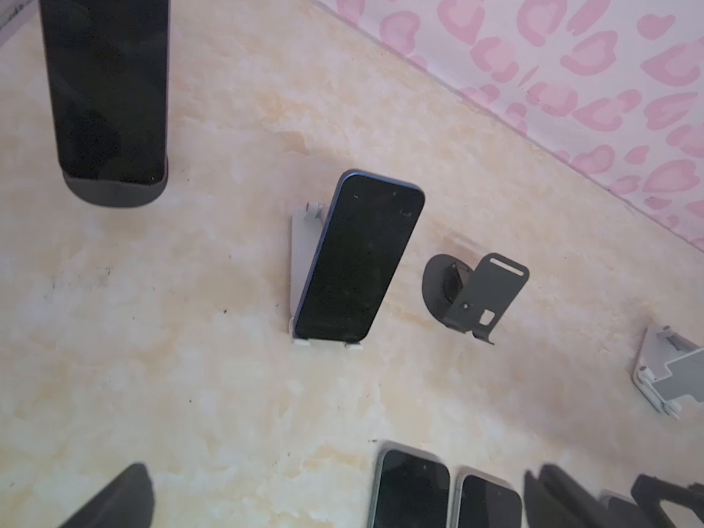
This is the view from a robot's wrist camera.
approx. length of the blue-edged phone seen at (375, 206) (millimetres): 143
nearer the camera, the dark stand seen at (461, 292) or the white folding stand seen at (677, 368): dark stand
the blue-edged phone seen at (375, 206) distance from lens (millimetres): 295
